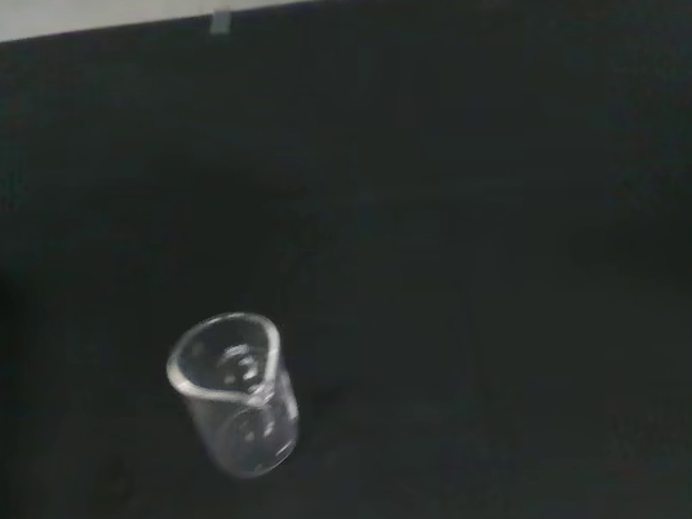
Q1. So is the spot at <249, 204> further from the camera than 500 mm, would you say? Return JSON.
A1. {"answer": true}

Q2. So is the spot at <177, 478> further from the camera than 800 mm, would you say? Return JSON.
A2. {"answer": false}

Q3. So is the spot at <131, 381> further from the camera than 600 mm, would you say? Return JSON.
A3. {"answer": false}

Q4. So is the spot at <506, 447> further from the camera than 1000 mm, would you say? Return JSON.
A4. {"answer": false}

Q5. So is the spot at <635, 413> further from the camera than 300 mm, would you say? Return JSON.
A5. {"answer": true}

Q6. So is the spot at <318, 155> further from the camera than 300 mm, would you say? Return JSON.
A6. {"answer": true}

